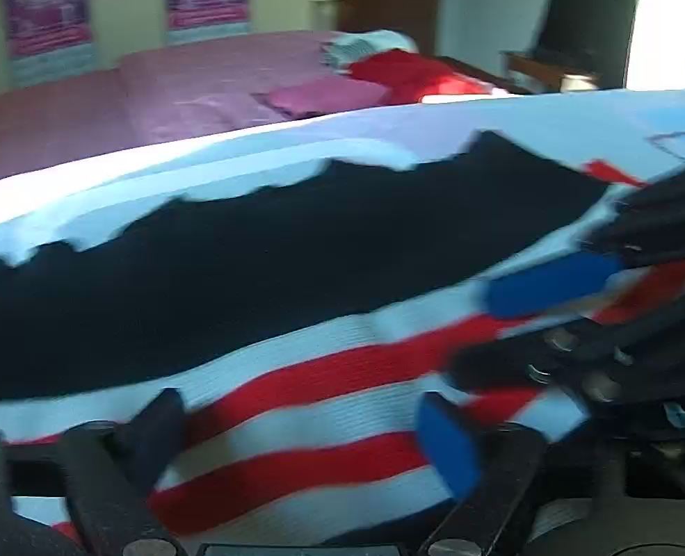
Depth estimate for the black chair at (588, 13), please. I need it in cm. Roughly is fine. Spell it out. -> two hundred twenty-three centimetres
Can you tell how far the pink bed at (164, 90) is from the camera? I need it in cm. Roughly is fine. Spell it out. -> one hundred twenty-three centimetres
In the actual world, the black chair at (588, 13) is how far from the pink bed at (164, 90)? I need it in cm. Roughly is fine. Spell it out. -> two hundred twenty centimetres
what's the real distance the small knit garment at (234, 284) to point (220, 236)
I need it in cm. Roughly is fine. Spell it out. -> four centimetres
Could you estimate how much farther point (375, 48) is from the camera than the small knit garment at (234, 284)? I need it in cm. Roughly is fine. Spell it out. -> one hundred twenty-four centimetres
